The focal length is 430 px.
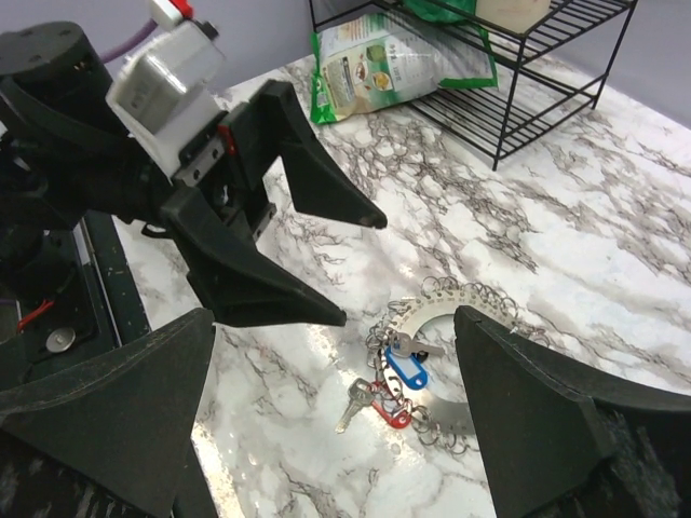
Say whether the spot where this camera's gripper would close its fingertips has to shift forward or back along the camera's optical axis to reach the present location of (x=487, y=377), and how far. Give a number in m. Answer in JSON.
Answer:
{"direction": "back", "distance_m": 0.035}

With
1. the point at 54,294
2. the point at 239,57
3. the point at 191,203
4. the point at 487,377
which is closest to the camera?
the point at 487,377

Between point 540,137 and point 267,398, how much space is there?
1.570ft

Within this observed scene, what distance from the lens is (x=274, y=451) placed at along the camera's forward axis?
0.367 meters

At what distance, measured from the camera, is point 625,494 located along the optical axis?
61 millimetres

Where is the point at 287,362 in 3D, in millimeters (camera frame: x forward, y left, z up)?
(414, 59, -98)

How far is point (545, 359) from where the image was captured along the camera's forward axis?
94 mm

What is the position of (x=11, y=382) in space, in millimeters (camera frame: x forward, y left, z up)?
(424, 341, -123)

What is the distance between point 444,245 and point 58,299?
439 millimetres

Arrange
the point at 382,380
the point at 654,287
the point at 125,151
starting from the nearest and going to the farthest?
1. the point at 125,151
2. the point at 382,380
3. the point at 654,287

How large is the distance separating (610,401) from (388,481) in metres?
0.323

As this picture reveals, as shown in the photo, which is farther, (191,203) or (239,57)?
(239,57)

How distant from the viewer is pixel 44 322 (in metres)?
0.457

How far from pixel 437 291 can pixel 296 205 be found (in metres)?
0.190

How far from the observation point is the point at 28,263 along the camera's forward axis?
1.420ft

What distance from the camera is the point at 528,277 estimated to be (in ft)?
1.457

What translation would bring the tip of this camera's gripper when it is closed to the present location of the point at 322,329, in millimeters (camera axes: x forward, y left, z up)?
(282, 20, -50)

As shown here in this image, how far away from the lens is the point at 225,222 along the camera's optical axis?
0.871 feet

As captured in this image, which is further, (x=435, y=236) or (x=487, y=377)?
(x=435, y=236)

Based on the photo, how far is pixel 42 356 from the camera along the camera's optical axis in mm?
434

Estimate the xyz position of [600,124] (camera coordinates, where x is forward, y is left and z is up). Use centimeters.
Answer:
(57.4, -34.5, 18.7)

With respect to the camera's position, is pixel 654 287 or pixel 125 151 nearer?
pixel 125 151

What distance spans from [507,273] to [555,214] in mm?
106

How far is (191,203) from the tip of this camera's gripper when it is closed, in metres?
0.105

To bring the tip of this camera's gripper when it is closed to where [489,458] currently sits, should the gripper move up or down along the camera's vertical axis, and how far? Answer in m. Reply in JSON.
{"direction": "down", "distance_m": 0.033}

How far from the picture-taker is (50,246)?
1.503ft

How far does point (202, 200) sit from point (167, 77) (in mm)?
59
